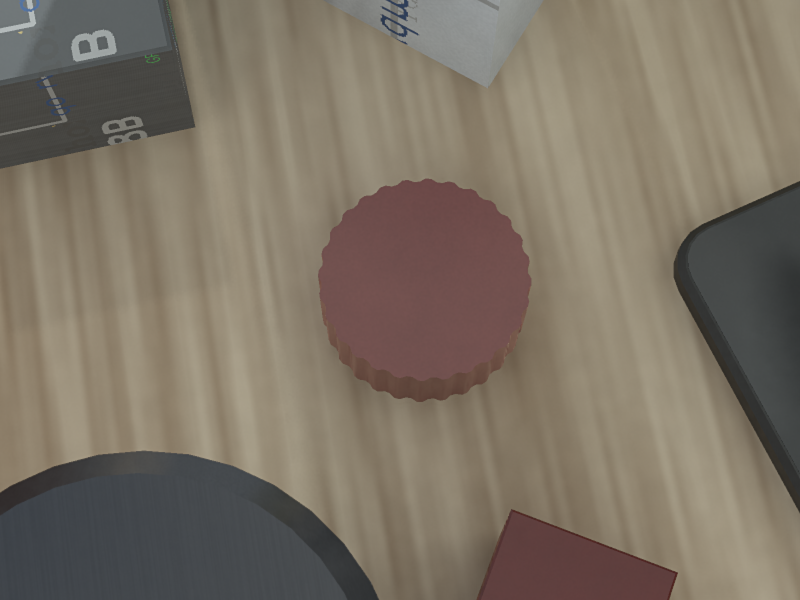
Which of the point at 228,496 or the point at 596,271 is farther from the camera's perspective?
the point at 596,271

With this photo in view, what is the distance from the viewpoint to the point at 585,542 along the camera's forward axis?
0.280 m

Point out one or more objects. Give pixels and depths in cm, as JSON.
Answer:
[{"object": "cap", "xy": [424, 289], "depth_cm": 31.2}]

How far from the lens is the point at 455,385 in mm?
316

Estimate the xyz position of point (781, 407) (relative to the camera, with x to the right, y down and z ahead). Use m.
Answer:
(0.080, 0.023, 0.314)

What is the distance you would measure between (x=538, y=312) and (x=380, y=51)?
73 millimetres

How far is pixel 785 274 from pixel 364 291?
92 millimetres

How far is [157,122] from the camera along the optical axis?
0.335 m

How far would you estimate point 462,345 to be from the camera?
1.010 ft

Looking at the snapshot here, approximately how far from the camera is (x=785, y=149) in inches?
13.44

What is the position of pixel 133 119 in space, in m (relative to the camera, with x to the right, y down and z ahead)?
(-0.059, -0.040, 0.330)

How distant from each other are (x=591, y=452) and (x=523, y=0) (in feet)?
0.328

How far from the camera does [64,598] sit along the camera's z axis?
201mm

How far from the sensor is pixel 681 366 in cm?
32.5

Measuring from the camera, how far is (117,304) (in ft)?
1.079

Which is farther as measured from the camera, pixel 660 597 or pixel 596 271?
pixel 596 271

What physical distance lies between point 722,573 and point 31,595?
0.162 meters

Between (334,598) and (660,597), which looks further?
(660,597)
